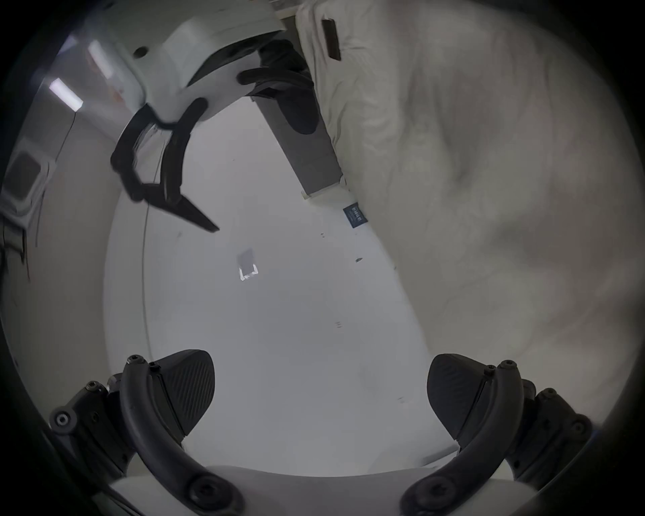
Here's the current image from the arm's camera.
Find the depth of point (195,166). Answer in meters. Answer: 2.004 m.
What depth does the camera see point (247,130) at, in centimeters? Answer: 195.9 cm.
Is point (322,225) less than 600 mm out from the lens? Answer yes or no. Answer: No.
